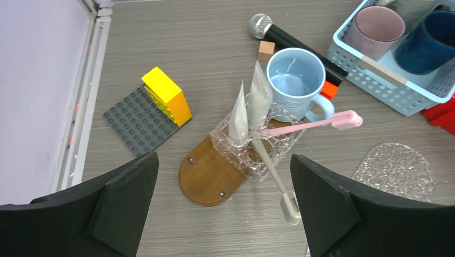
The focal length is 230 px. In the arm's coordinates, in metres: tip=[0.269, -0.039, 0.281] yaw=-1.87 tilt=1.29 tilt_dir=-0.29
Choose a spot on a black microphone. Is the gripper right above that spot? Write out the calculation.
Black microphone: at (266, 31)
Where the gripper would land: (229, 203)
Gap right in the picture ≈ 0.080 m
Gap up in the picture ≈ 0.338 m
Picture right, in the arm's axes = (cos(yaw), sin(yaw)) = (cos(-1.87), sin(-1.87)) = (-0.295, -0.956)
Picture up, in the arm's axes = (-sin(yaw), cos(yaw)) = (0.956, -0.295)
Move = gap right × picture right + gap up × picture up = 0.080 × (-0.295, -0.956) + 0.338 × (0.956, -0.295) = (0.300, -0.176) m
New position = tip + move = (0.269, -0.039) + (0.300, -0.176) = (0.569, -0.215) m
Distance to move = √(0.300² + (-0.176)²) = 0.348 m
Lined up (within 0.02 m)? 0.348 ≥ 0.02, so no
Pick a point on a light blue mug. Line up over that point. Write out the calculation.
Light blue mug: at (296, 69)
Where the gripper would land: (229, 203)
Gap right in the picture ≈ 0.123 m
Gap up in the picture ≈ 0.222 m
Picture right, in the arm's axes = (cos(yaw), sin(yaw)) = (cos(-1.87), sin(-1.87)) = (-0.295, -0.956)
Picture up, in the arm's axes = (-sin(yaw), cos(yaw)) = (0.956, -0.295)
Move = gap right × picture right + gap up × picture up = 0.123 × (-0.295, -0.956) + 0.222 × (0.956, -0.295) = (0.176, -0.183) m
New position = tip + move = (0.269, -0.039) + (0.176, -0.183) = (0.445, -0.222) m
Distance to move = √(0.176² + (-0.183)²) = 0.254 m
Lined up before the move (within 0.02 m)? 0.254 ≥ 0.02, so no
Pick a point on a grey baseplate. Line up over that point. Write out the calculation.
Grey baseplate: at (142, 126)
Where the gripper would land: (229, 203)
Gap right in the picture ≈ -0.164 m
Gap up in the picture ≈ 0.141 m
Picture right, in the arm's axes = (cos(yaw), sin(yaw)) = (cos(-1.87), sin(-1.87)) = (-0.295, -0.956)
Picture up, in the arm's axes = (-sin(yaw), cos(yaw)) = (0.956, -0.295)
Move = gap right × picture right + gap up × picture up = -0.164 × (-0.295, -0.956) + 0.141 × (0.956, -0.295) = (0.183, 0.115) m
New position = tip + move = (0.269, -0.039) + (0.183, 0.115) = (0.452, 0.076) m
Distance to move = √(0.183² + 0.115²) = 0.216 m
Lined up before the move (within 0.02 m)? 0.216 ≥ 0.02, so no
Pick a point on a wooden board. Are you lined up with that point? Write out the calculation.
Wooden board: at (211, 179)
Where the gripper would land: (229, 203)
Gap right in the picture ≈ -0.030 m
Gap up in the picture ≈ 0.037 m
Picture right, in the arm's axes = (cos(yaw), sin(yaw)) = (cos(-1.87), sin(-1.87)) = (-0.295, -0.956)
Picture up, in the arm's axes = (-sin(yaw), cos(yaw)) = (0.956, -0.295)
Move = gap right × picture right + gap up × picture up = -0.030 × (-0.295, -0.956) + 0.037 × (0.956, -0.295) = (0.044, 0.018) m
New position = tip + move = (0.269, -0.039) + (0.044, 0.018) = (0.313, -0.021) m
Distance to move = √(0.044² + 0.018²) = 0.048 m
Lined up (within 0.02 m)? 0.048 ≥ 0.02, so no
